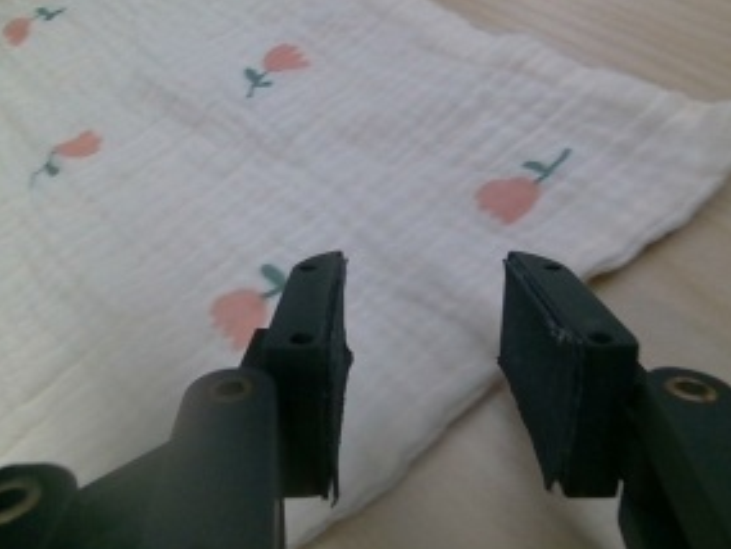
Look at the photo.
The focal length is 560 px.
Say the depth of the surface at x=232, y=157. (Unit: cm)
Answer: about 17.7cm
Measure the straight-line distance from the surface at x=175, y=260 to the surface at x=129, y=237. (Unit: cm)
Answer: about 2.1cm
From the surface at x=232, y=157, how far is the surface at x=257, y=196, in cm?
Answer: about 2.0cm
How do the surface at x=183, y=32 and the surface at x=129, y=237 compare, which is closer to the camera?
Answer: the surface at x=129, y=237
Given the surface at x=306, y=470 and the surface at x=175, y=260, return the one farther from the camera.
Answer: the surface at x=175, y=260
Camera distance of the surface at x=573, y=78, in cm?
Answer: about 16.2cm
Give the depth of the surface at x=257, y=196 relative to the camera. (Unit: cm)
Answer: about 16.7cm
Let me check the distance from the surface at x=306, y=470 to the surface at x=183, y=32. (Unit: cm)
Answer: about 20.0cm
